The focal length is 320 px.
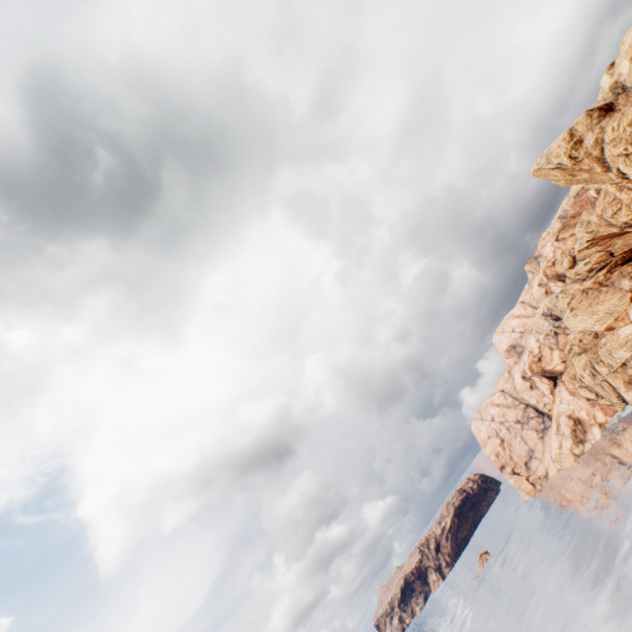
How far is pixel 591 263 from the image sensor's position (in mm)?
79438

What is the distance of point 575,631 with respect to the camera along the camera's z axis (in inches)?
1959

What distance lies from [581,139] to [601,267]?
40816mm

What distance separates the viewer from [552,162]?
59.3 m

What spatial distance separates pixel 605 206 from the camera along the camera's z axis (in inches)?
2623

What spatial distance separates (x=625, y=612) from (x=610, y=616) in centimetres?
304

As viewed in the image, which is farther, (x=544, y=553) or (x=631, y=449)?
(x=544, y=553)

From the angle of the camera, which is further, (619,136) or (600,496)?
(600,496)

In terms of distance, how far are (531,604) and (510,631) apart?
7.77 m

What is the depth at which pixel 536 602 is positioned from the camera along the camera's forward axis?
64.6 meters

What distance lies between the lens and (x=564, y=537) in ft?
233

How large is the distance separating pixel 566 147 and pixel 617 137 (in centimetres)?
808

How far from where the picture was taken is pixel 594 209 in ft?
238

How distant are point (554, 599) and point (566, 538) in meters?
15.2

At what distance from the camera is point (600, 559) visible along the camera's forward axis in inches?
2176

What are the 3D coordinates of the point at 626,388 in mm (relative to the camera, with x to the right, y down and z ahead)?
(78564, 18361, 79938)

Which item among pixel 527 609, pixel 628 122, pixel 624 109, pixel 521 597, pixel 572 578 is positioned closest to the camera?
pixel 628 122

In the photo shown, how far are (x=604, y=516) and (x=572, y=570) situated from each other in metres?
12.1

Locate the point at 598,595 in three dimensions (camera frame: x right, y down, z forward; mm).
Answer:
(44794, 44325, 50031)

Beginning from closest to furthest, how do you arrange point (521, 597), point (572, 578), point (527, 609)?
1. point (572, 578)
2. point (527, 609)
3. point (521, 597)

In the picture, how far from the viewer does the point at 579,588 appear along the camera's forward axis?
2185 inches

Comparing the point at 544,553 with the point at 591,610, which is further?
the point at 544,553

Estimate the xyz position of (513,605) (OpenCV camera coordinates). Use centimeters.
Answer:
(4524, 6655, 7256)
